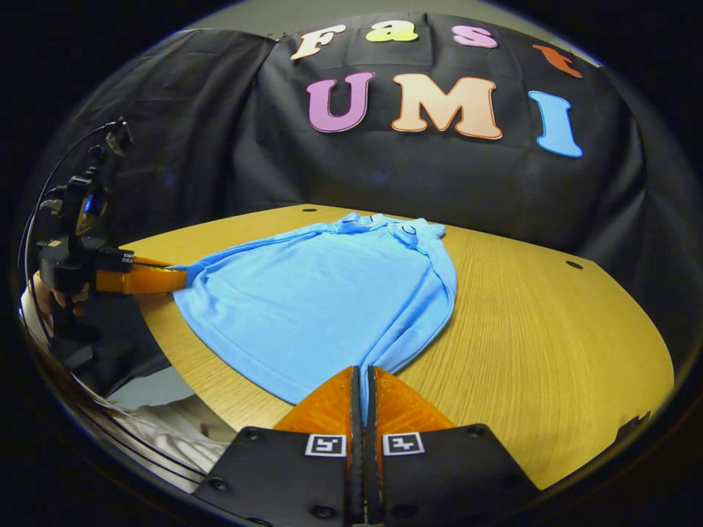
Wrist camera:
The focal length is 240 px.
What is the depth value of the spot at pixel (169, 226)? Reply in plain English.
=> It's 0.761 meters away.
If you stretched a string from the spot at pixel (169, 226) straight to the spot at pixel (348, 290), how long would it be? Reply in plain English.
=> They're about 0.947 meters apart.
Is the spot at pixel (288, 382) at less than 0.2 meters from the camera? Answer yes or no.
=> yes
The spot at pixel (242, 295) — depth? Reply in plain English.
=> It's roughly 0.243 meters from the lens.
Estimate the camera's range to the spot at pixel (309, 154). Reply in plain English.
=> It's about 0.836 meters away.
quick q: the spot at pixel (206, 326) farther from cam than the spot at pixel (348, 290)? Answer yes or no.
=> no
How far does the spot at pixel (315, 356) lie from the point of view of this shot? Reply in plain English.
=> Close to 0.167 meters.
